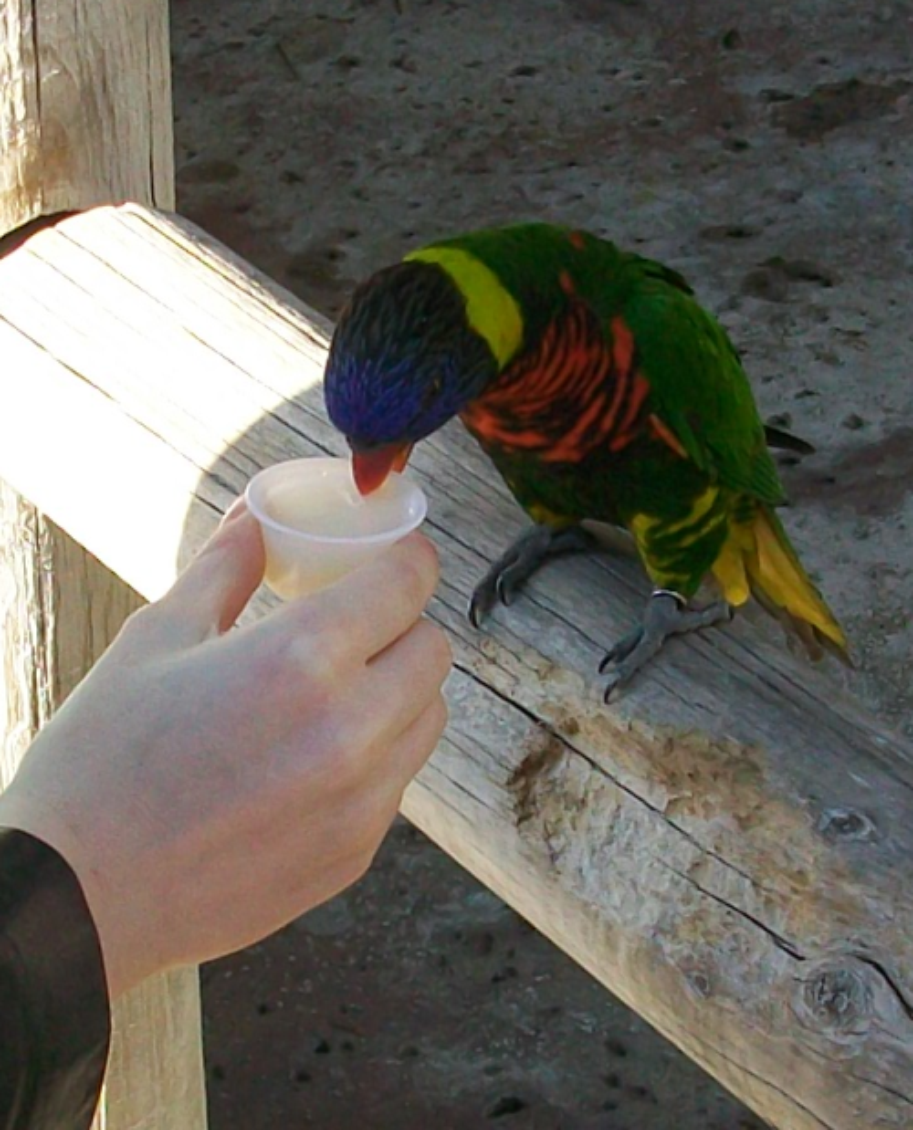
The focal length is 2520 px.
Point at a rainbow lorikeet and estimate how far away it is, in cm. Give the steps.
Position in the image: (581, 417)
Edges: (380, 271), (848, 658)
Apparent size = √((848 - 380)² + (658 - 271)²) = 607 px
Real size ≈ 24.0 cm
Distance = focal length × real size / apparent size = 2520 × 24.0 / 607 = 99.6 cm
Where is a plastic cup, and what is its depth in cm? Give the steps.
Position in the image: (325, 521)
Edges: (263, 532), (426, 502)
Apparent size = √((426 - 263)² + (532 - 502)²) = 166 px
Real size ≈ 5.0 cm
Distance = focal length × real size / apparent size = 2520 × 5.0 / 166 = 75.9 cm
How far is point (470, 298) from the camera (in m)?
0.920
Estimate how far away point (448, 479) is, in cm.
96.4
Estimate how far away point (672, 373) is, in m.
1.004
